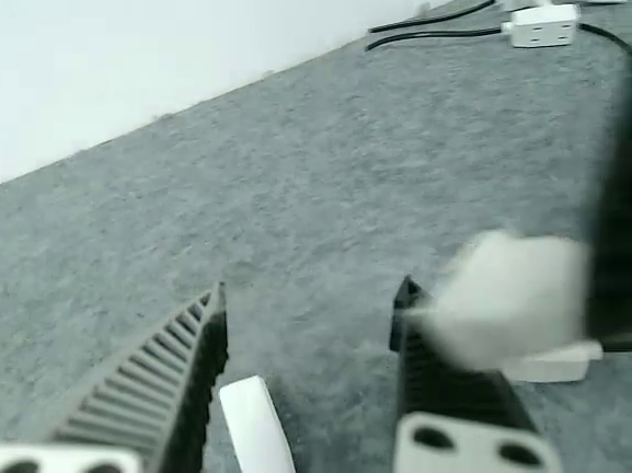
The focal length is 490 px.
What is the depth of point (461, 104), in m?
0.403
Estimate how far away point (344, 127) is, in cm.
40.6
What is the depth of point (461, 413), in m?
0.080
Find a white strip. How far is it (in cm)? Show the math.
Location: (255, 424)
Opposite edges: (230, 438), (280, 422)
Size in pixels = sqrt((280 - 230)^2 + (438 - 422)^2) = 52 px
Real size: about 2.1 cm
Depth = focal length * real size / size in pixels = 490 * 2.1 / 52 = 19.8 cm
